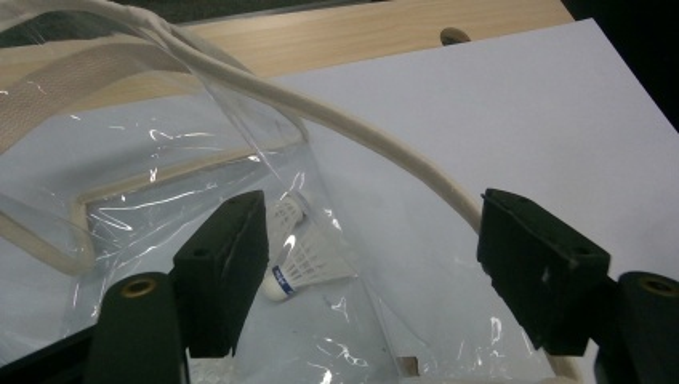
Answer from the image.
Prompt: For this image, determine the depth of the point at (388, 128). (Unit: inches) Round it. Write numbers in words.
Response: fifteen inches

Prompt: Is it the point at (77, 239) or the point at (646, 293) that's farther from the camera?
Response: the point at (77, 239)

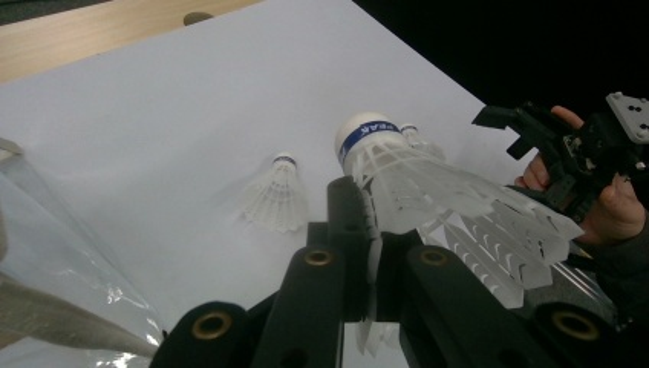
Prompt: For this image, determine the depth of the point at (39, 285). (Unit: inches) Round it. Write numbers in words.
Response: ten inches

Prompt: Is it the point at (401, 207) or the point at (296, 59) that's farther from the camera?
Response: the point at (296, 59)

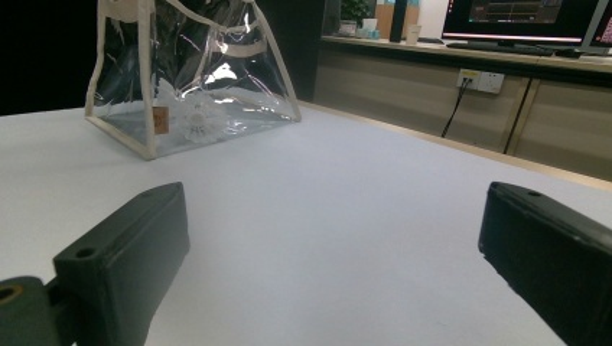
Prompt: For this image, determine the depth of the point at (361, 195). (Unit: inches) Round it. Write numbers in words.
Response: twelve inches

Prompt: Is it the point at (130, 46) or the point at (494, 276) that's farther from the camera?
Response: the point at (130, 46)

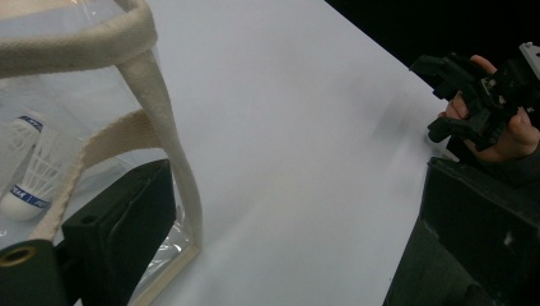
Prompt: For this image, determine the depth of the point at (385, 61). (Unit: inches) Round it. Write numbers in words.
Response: twenty-one inches

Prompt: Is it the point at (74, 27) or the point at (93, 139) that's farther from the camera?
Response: the point at (74, 27)

